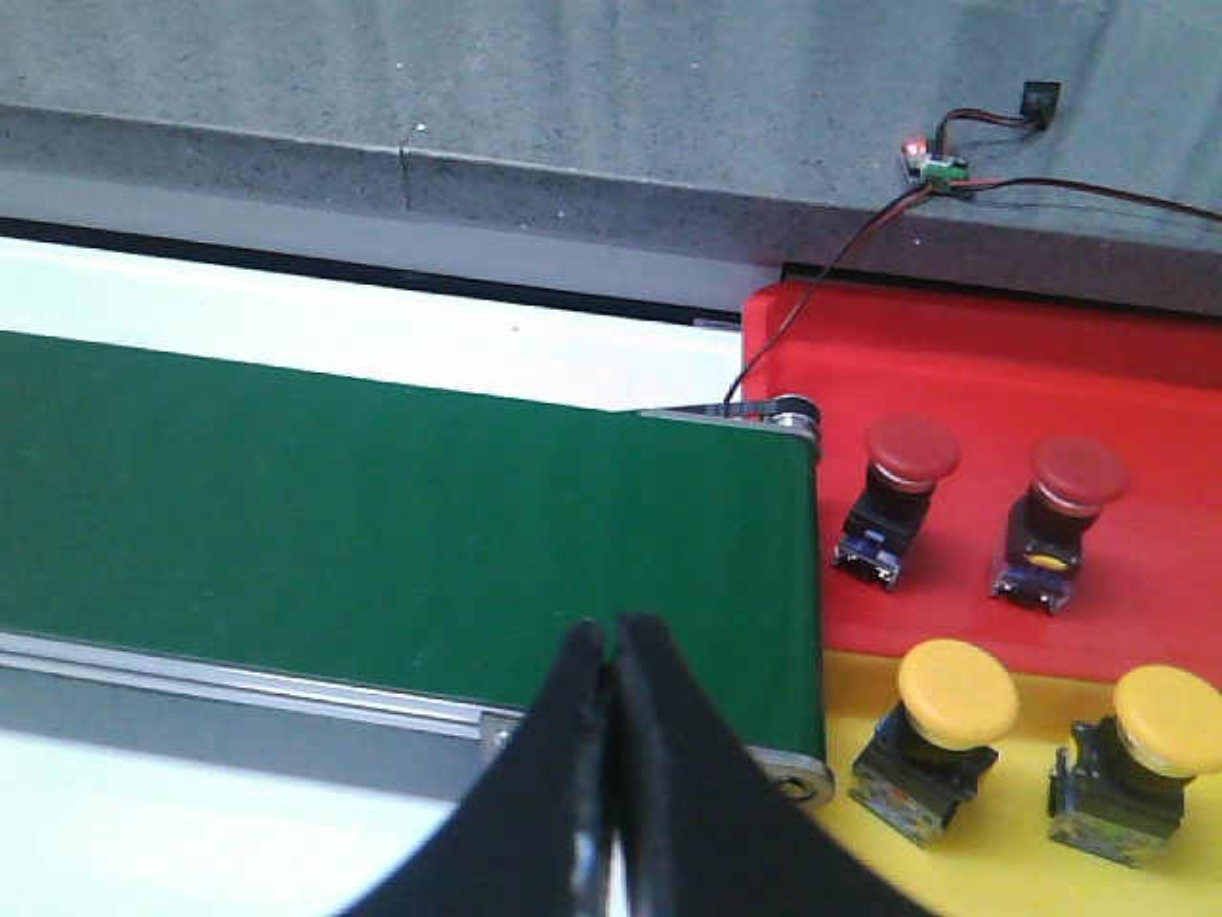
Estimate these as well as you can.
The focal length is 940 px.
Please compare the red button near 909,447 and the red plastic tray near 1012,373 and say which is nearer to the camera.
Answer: The red button.
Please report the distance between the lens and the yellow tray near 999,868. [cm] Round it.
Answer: Approx. 34 cm.
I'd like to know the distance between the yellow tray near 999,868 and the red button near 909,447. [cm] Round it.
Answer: Approx. 16 cm.
